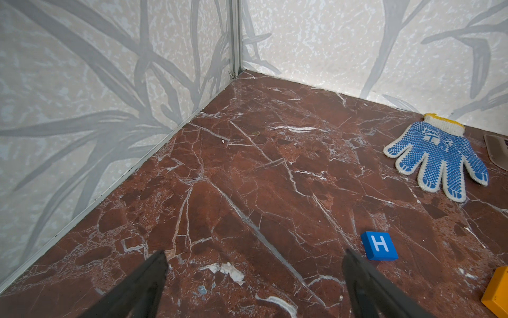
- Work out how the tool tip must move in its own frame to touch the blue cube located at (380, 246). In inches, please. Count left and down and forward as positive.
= (-6, 4, 4)
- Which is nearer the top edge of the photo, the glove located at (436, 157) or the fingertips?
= the glove located at (436, 157)
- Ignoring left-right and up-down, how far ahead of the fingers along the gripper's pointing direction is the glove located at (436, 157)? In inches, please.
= 9
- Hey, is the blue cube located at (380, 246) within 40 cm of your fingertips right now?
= yep
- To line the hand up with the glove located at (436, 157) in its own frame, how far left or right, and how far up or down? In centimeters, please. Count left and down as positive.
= (-35, 6)
